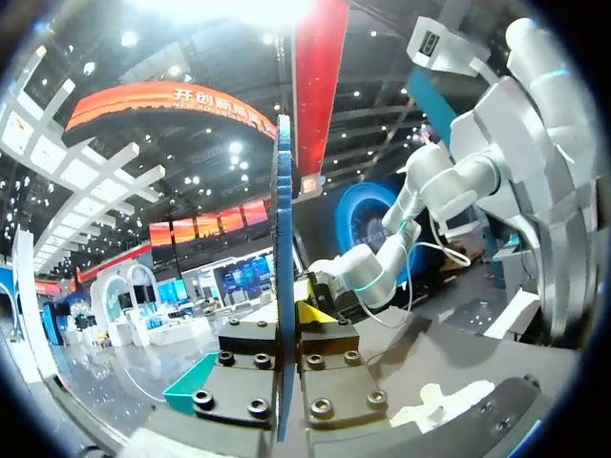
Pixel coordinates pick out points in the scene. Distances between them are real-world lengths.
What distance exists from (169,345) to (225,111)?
598.4cm

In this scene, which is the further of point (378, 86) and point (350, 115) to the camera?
point (350, 115)

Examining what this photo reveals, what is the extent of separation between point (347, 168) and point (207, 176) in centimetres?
539.1

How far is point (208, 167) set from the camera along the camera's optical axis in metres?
5.733

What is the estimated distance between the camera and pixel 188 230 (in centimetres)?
719.2

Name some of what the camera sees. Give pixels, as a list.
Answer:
- insole (284,219)

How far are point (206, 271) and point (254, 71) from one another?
6.644 m

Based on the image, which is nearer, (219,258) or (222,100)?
(222,100)

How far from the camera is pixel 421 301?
2.431 m

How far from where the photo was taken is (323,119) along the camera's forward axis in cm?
460.6

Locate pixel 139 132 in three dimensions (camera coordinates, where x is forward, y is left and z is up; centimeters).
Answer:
(357.9, 405.3, 245.2)

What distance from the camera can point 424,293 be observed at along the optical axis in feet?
8.635

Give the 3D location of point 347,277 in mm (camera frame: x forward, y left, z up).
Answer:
(462, -120, -119)

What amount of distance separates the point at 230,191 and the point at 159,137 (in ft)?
11.512

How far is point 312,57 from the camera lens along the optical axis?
2.889 metres

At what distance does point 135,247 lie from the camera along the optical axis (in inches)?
256.46

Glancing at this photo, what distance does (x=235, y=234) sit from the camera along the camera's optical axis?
741.2 cm

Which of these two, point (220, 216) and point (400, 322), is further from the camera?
point (220, 216)
